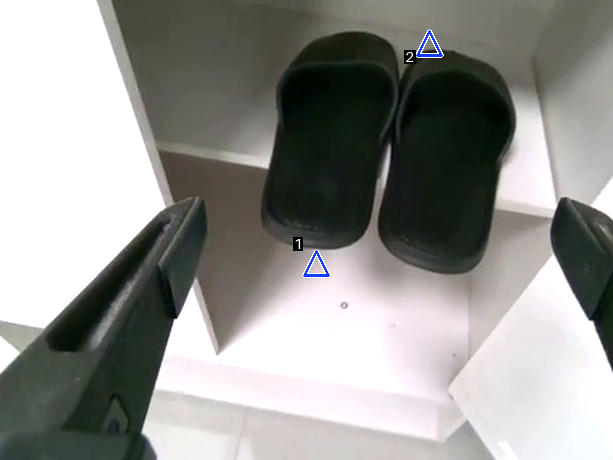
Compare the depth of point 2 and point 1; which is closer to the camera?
point 2
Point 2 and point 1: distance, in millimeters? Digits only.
292
